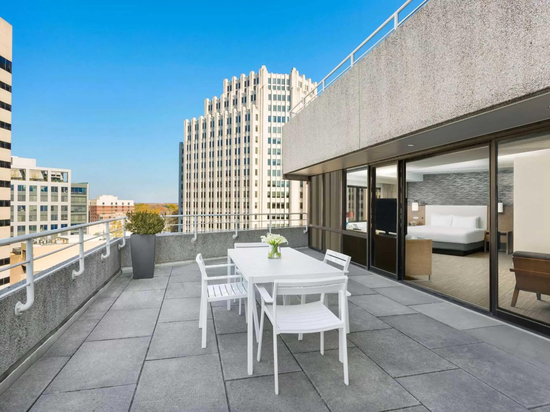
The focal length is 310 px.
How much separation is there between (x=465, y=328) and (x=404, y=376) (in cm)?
159

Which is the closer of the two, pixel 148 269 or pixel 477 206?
pixel 477 206

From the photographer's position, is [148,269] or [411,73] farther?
[148,269]

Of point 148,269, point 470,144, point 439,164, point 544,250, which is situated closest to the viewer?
point 544,250

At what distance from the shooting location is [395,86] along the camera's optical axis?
13.8ft

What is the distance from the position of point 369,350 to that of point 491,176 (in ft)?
9.21

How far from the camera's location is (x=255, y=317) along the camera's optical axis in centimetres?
287

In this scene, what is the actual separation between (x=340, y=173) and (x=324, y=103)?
2.31 m

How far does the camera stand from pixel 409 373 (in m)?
2.51

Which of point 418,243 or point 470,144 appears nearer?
point 470,144

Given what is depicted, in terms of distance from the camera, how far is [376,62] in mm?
4640

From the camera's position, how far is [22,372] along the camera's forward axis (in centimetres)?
252

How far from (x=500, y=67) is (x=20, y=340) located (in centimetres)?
479

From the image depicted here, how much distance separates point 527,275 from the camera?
11.6 ft

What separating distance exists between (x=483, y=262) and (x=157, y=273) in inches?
235

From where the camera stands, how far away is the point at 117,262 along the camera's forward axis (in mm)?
6285

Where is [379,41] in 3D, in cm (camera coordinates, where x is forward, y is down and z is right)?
(461, -250, 159)

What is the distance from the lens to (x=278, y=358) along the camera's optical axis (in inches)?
110

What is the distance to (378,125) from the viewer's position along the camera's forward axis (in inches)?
182

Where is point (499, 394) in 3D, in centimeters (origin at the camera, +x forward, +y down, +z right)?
(223, 139, 166)

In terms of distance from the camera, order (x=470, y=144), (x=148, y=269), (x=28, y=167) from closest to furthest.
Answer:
1. (x=470, y=144)
2. (x=148, y=269)
3. (x=28, y=167)

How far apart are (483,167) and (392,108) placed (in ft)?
5.08

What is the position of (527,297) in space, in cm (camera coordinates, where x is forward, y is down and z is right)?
(352, 107, 295)
